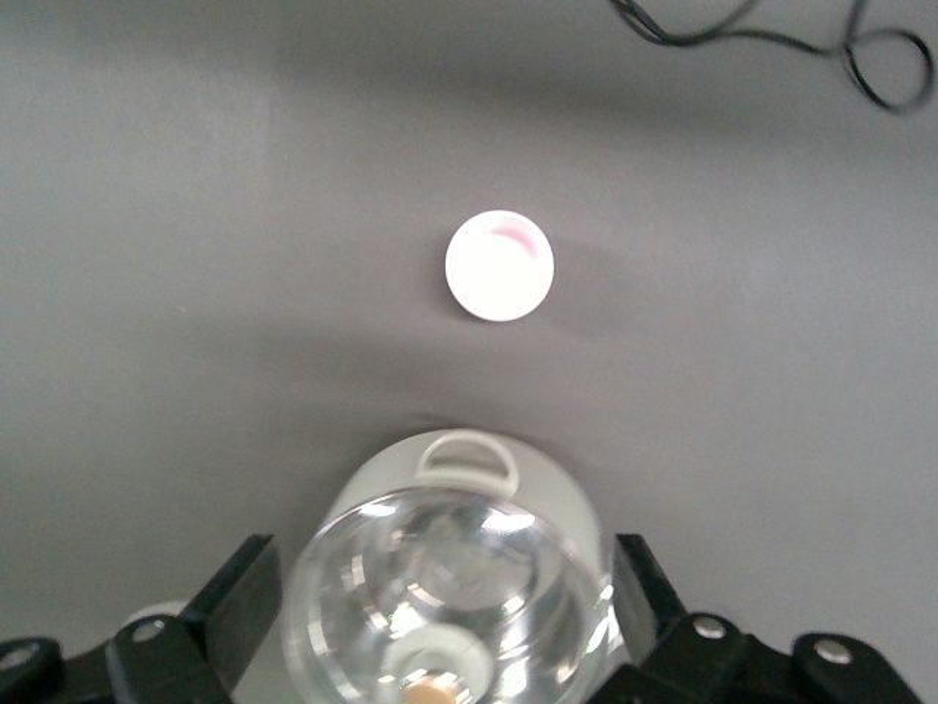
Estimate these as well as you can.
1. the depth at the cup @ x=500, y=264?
Around 47.6 centimeters.
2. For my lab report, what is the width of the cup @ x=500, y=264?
9.0 centimeters
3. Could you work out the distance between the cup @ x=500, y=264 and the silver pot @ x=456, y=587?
Looks like 29.8 centimeters.
